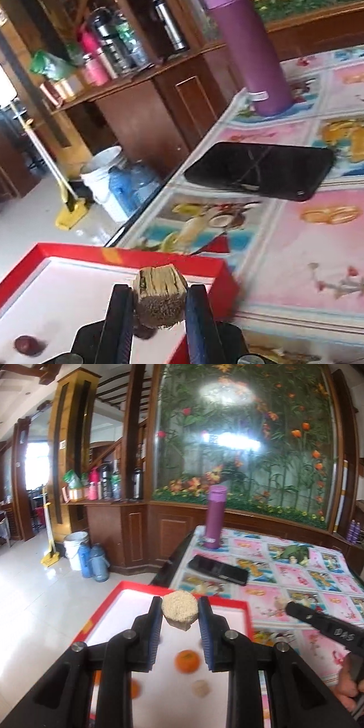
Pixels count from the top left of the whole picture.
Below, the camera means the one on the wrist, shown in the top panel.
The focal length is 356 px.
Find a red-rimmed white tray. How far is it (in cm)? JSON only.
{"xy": [65, 262], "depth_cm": 39.0}
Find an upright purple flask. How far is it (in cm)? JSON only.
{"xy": [245, 40], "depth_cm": 43.7}
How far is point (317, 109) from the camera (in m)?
0.435
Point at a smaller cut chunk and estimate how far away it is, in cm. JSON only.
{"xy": [159, 289], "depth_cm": 11.8}
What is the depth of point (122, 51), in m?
1.741
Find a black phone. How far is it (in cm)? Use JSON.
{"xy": [259, 170], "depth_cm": 36.2}
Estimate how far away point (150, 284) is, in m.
0.120
